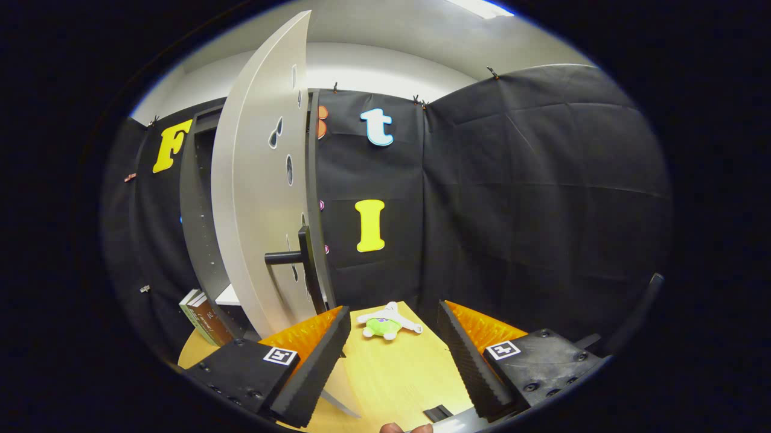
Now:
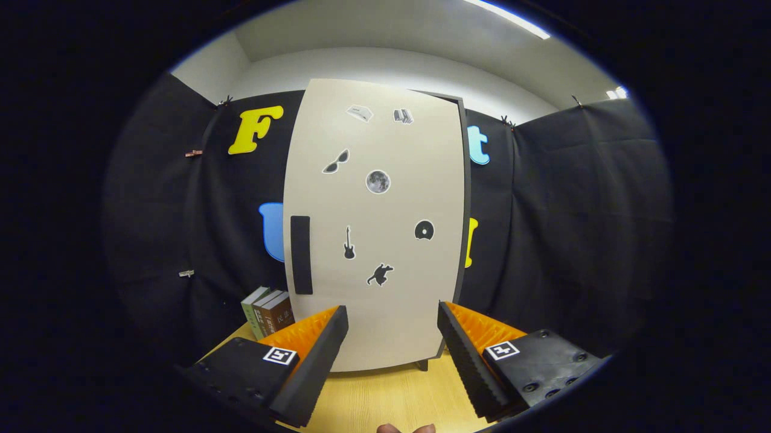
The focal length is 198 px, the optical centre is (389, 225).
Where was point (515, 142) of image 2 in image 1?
[426, 119]
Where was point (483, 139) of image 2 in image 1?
[386, 120]
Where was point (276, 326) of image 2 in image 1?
[209, 322]
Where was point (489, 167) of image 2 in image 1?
[394, 147]
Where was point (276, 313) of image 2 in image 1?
[205, 310]
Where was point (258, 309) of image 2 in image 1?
[191, 308]
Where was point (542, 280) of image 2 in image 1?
[463, 256]
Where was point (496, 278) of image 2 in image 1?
[416, 257]
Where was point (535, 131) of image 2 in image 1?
[445, 106]
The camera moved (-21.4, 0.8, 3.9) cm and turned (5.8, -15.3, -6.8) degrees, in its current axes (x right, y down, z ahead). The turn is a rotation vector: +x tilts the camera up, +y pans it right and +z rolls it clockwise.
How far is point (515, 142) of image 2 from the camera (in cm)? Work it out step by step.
In image 1: (426, 119)
Lens distortion: too large to triangulate
Estimated depth ≈ 92.2 cm
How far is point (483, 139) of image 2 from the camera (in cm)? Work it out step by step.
In image 1: (386, 120)
Lens distortion: too large to triangulate
Estimated depth ≈ 89.9 cm
